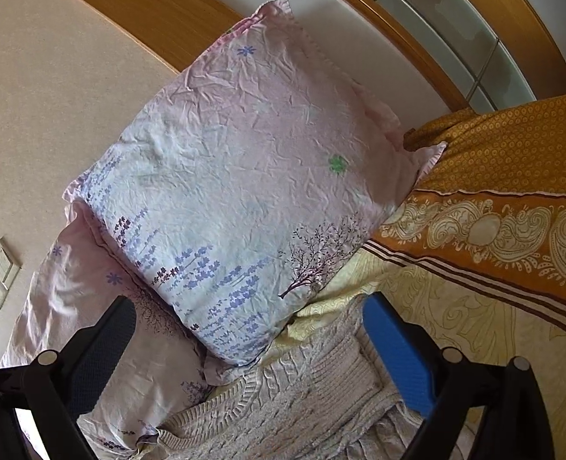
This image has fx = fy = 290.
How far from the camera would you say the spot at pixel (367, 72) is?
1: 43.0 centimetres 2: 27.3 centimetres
1
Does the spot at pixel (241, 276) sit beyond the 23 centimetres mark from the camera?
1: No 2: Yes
2
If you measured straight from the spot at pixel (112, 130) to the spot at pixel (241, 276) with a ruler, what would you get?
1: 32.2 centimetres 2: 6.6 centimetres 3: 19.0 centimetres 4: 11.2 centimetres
1
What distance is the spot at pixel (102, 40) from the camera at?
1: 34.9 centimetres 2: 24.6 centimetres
1
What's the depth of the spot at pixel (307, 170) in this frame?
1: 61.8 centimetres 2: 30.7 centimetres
2
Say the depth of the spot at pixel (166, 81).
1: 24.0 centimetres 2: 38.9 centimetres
2
